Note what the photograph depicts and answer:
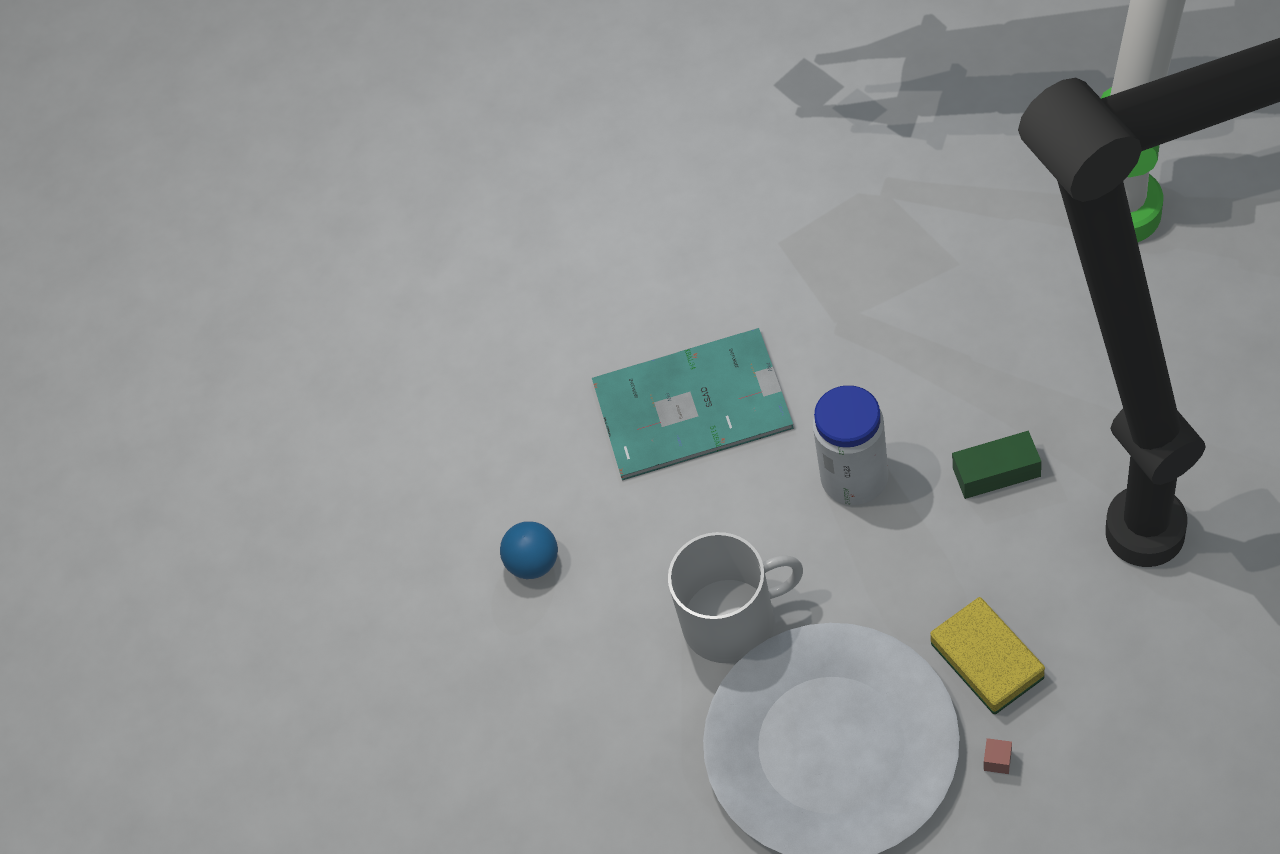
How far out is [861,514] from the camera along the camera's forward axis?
2008mm

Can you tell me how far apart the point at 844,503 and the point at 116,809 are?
2.488 ft

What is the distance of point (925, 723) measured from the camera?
1.876 meters

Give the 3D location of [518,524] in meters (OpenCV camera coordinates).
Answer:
(-0.118, 0.095, 2.002)

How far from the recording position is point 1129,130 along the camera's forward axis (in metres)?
1.352

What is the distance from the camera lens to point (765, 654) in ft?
6.333

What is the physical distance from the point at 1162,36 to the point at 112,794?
1.213m

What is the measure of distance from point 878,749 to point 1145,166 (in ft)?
2.067

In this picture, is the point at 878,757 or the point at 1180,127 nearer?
the point at 1180,127

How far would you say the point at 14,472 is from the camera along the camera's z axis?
85.91 inches

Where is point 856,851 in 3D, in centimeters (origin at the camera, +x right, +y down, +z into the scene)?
(19.1, 37.5, 181.9)

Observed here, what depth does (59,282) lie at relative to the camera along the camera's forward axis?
90.81 inches

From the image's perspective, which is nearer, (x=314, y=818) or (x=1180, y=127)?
(x=1180, y=127)

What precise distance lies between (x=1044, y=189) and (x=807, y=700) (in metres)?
0.631

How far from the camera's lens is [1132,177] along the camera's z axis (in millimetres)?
2051

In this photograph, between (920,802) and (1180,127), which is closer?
(1180,127)

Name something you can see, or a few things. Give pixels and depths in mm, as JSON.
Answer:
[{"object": "cube", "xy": [997, 756], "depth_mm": 1838}, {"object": "ball", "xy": [528, 550], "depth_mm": 1981}]

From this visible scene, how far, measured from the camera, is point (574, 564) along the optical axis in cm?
202.6
